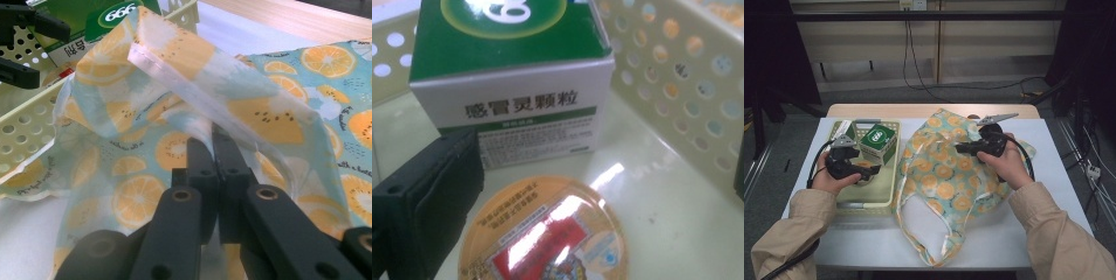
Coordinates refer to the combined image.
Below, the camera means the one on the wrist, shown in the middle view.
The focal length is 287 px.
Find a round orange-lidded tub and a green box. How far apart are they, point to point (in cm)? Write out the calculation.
Round orange-lidded tub: at (544, 234), depth: about 12.2 cm
Green box: at (509, 48), depth: about 11.0 cm
Offset in the image plane: about 7.7 cm
Depth offset = 12.2 - 11.0 = 1.2 cm
Straight-line distance = sqrt(offset in the image plane^2 + depth offset^2) = sqrt(7.7^2 + 1.2^2) = 7.8 cm
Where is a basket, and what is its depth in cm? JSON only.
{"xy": [695, 76], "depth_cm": 14.1}
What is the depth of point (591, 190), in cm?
13.5
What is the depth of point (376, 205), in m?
0.06
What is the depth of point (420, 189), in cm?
6.2
